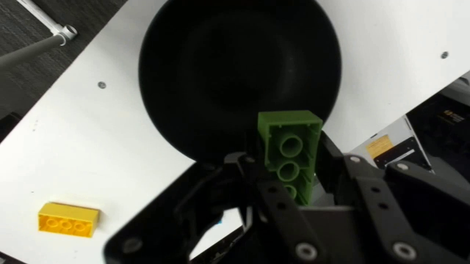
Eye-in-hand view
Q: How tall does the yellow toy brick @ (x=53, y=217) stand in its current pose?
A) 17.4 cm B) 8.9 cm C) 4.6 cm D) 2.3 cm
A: D
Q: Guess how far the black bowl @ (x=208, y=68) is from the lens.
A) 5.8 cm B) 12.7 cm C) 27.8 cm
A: C
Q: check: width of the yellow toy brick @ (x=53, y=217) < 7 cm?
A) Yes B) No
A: A
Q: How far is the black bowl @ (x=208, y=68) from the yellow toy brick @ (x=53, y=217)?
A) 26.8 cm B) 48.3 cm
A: A
